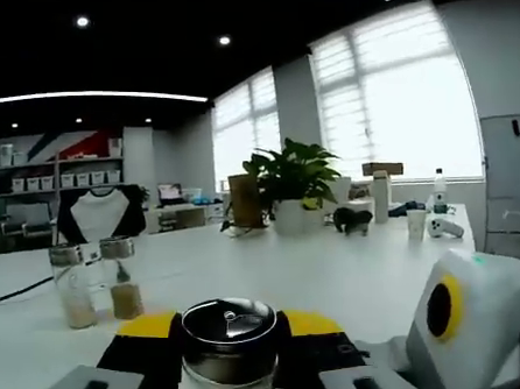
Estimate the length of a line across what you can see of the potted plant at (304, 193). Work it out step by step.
Real span ≈ 29.3 cm
Edge pixels: (283, 149), (316, 218)
Span in pixels = sqrt((316 - 283)^2 + (218 - 149)^2) = 76 px
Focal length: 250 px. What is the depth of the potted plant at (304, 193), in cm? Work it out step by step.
Distance = focal length * real span / span in pixels = 250 * 29.3 / 76 = 96.4 cm
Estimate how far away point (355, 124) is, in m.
2.193
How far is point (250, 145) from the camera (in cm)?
367.2
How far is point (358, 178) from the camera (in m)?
2.253
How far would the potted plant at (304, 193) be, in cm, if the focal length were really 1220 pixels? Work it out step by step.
Distance = focal length * real span / span in pixels = 1220 * 29.3 / 76 = 470.3 cm
